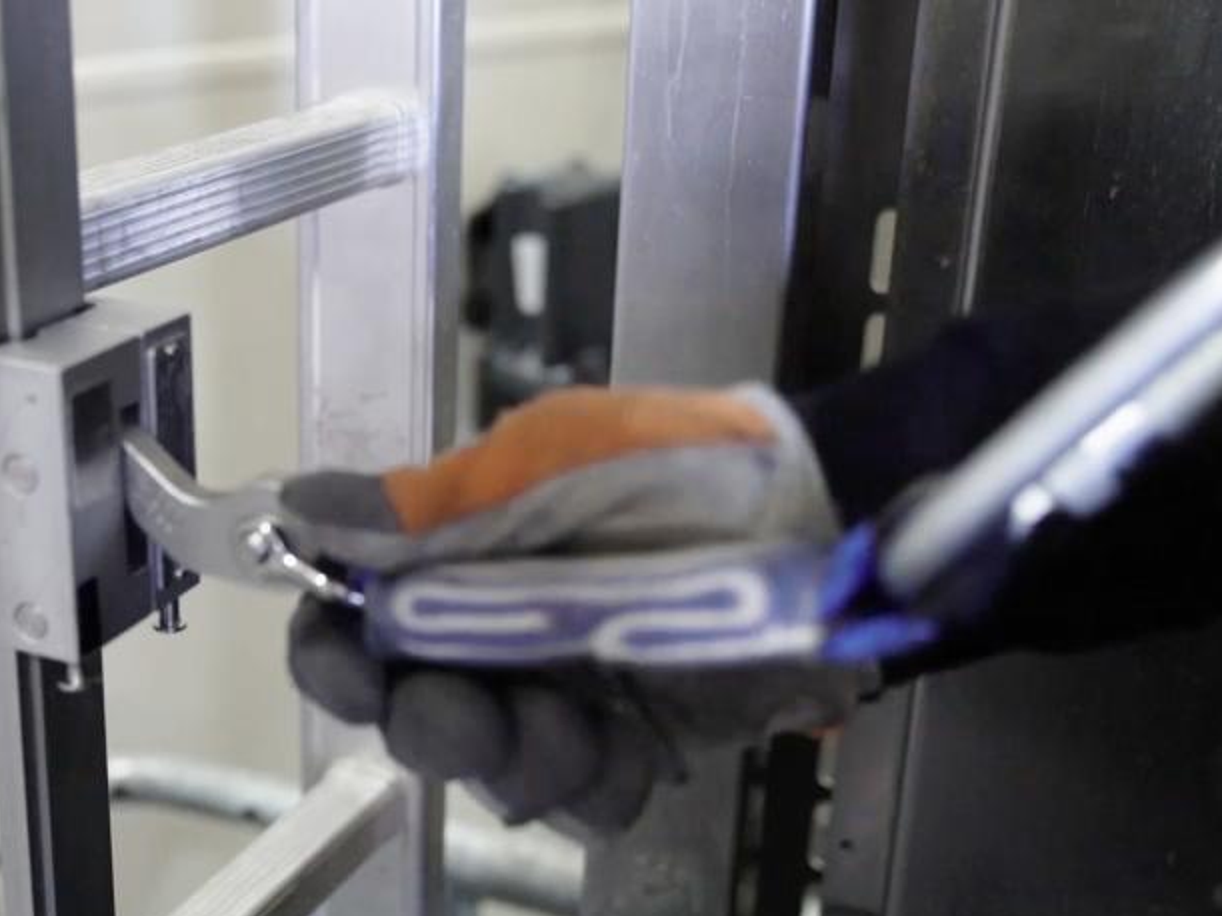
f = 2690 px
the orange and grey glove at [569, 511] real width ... 0.131 m.
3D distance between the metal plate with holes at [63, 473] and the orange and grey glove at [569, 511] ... 0.172 m.
